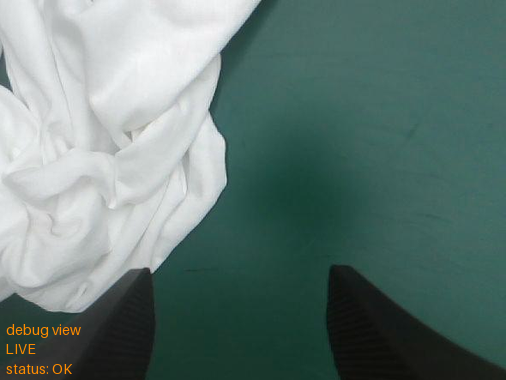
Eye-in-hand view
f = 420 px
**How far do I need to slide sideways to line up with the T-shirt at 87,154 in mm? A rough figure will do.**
76 mm left

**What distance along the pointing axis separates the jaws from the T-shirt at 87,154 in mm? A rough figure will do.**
107 mm

